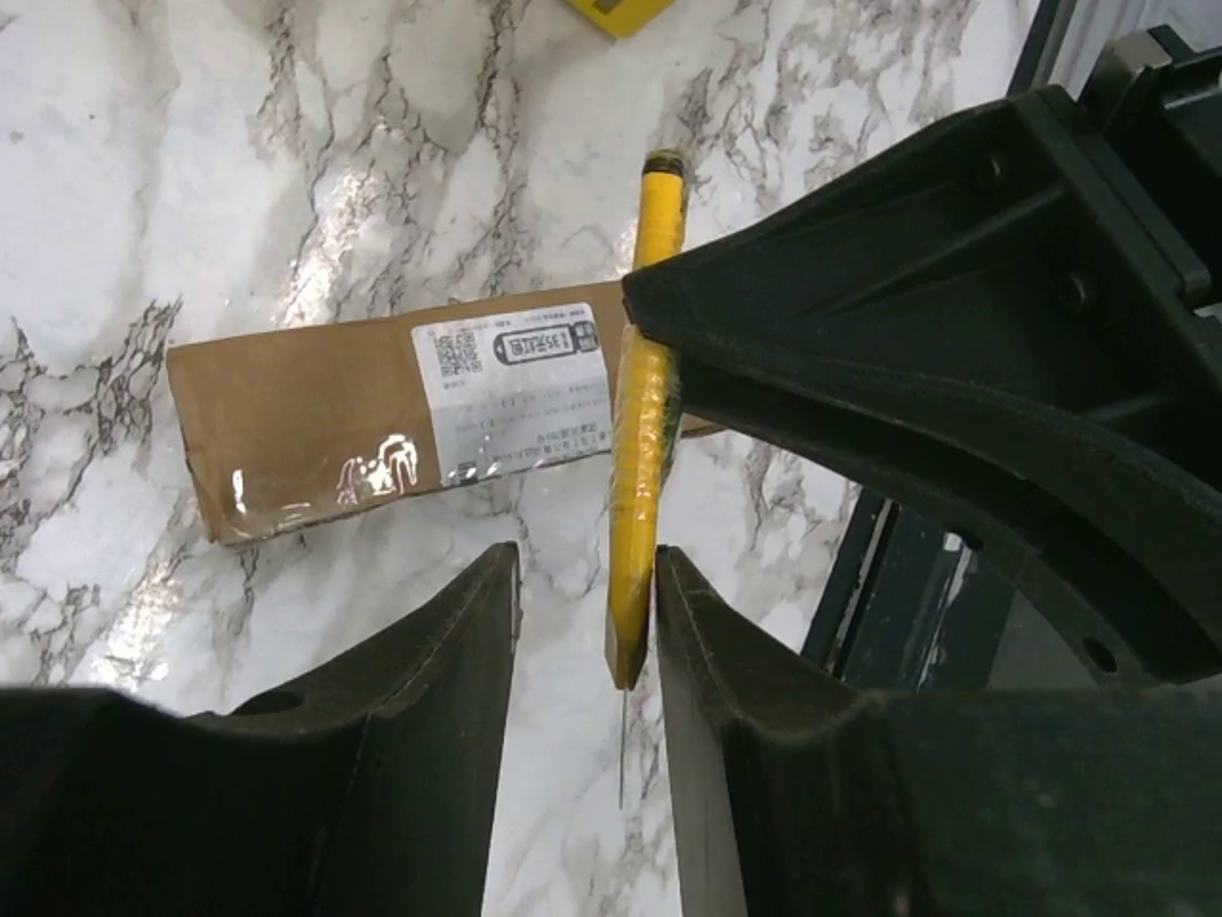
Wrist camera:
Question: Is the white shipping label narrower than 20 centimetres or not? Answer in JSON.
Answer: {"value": true}

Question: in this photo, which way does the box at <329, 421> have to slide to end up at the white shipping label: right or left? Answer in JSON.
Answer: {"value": "right"}

